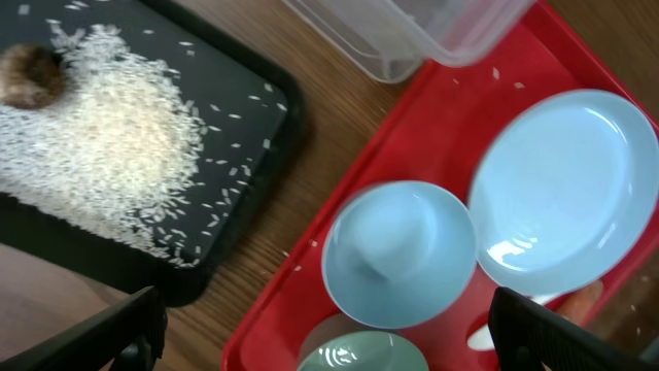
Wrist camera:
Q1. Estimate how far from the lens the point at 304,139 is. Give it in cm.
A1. About 26.3 cm.

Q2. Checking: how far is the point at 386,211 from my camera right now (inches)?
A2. Depth: 11.1 in.

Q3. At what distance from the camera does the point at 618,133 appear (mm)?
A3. Around 298 mm.

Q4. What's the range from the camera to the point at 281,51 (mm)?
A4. It's about 243 mm away.

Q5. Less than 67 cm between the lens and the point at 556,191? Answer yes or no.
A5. Yes

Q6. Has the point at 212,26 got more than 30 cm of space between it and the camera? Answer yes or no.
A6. No

